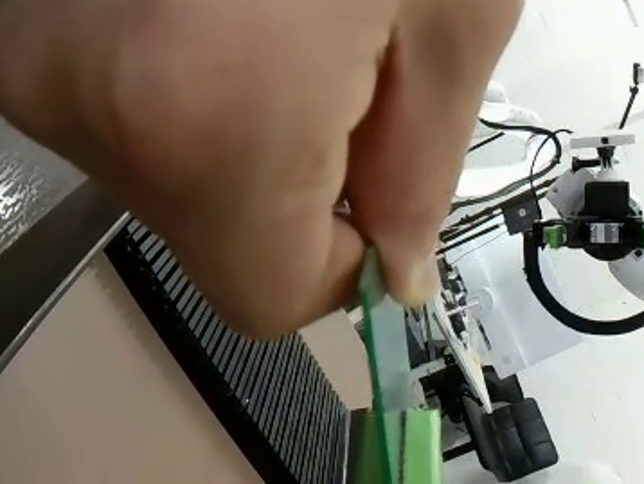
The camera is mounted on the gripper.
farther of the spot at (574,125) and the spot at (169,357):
The spot at (574,125).
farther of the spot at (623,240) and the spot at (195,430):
The spot at (623,240).
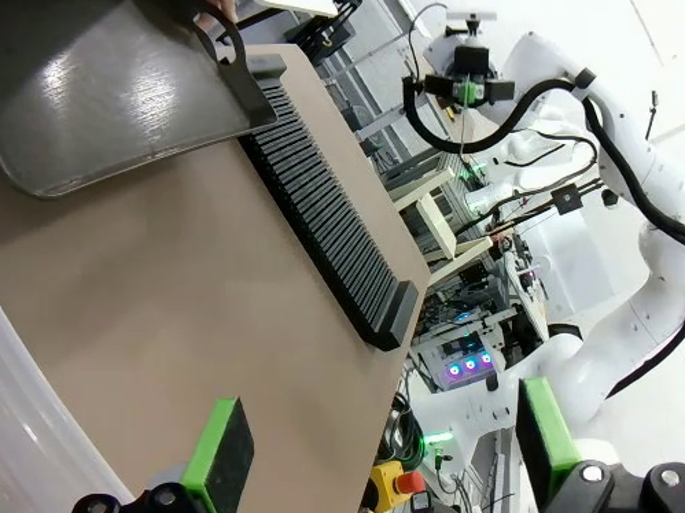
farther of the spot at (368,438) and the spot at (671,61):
The spot at (671,61).
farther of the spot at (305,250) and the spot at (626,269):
The spot at (626,269).
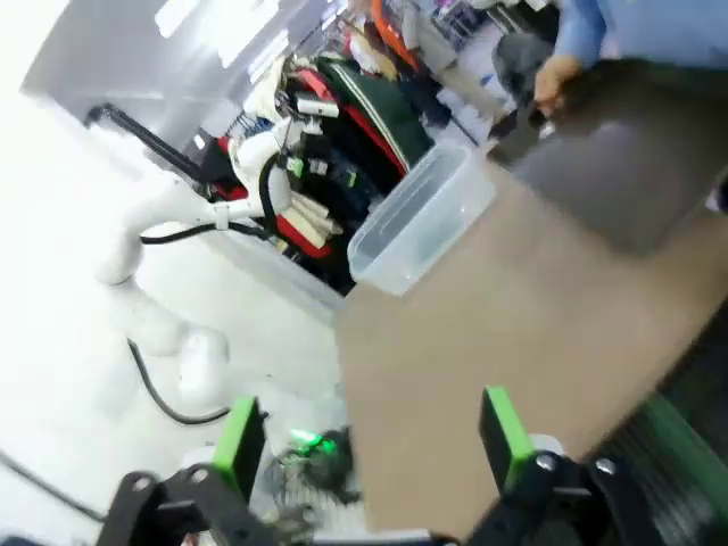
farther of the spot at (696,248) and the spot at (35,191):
The spot at (35,191).
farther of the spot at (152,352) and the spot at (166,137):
The spot at (166,137).
